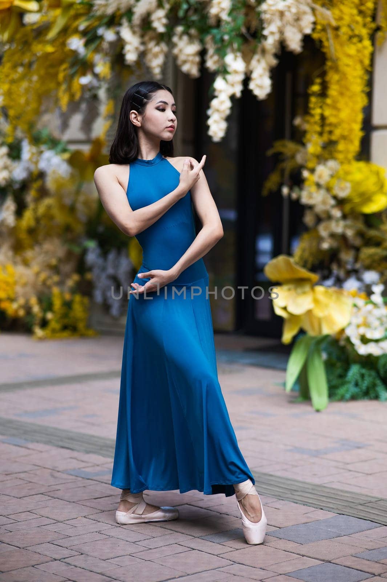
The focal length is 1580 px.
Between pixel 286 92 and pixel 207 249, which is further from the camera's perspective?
pixel 286 92

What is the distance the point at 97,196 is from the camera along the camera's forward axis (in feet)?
59.9

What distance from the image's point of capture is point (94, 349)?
1603 centimetres

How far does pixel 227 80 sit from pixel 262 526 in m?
6.09

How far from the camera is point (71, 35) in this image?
43.9 feet

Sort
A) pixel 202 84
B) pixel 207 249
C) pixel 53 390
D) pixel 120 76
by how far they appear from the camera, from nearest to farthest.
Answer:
pixel 207 249 → pixel 53 390 → pixel 120 76 → pixel 202 84

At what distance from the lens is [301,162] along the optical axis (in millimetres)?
13148

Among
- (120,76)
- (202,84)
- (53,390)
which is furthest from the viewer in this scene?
(202,84)

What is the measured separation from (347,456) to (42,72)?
244 inches

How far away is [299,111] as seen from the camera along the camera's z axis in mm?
16153

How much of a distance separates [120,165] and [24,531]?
5.14ft

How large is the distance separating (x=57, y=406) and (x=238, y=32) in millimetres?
3010

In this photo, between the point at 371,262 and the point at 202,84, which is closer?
the point at 371,262

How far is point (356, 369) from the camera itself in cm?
1137

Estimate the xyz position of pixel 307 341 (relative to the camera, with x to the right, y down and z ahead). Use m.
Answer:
(0.80, 0.36, 11.12)

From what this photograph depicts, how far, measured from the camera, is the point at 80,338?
57.6 feet

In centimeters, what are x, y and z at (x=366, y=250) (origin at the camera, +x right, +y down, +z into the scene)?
(134, -31, 1226)

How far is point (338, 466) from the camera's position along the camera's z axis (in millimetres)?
8353

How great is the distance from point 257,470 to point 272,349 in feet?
25.3

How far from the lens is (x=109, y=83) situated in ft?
50.8

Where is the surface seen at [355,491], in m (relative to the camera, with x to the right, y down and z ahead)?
(0.77, 0.95, 7.51)

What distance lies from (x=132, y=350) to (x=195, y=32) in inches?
240

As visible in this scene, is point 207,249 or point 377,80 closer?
point 207,249
